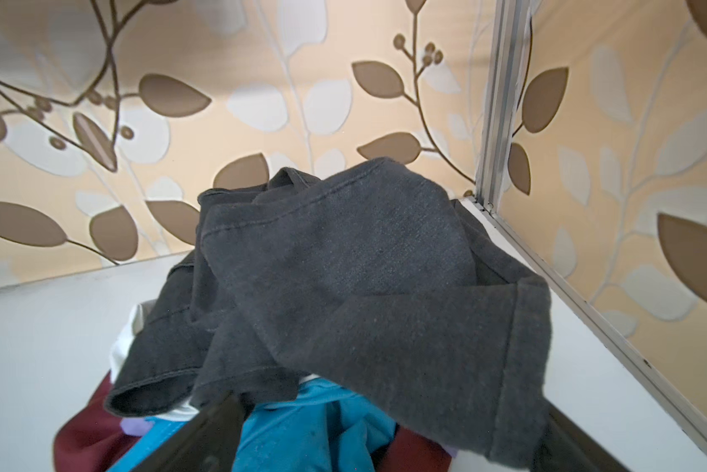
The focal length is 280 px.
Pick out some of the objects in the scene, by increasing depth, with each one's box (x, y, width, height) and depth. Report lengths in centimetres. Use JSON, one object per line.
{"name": "purple cloth", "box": [120, 418, 34, 19], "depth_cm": 20.4}
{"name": "white cloth", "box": [110, 300, 209, 122], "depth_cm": 21.0}

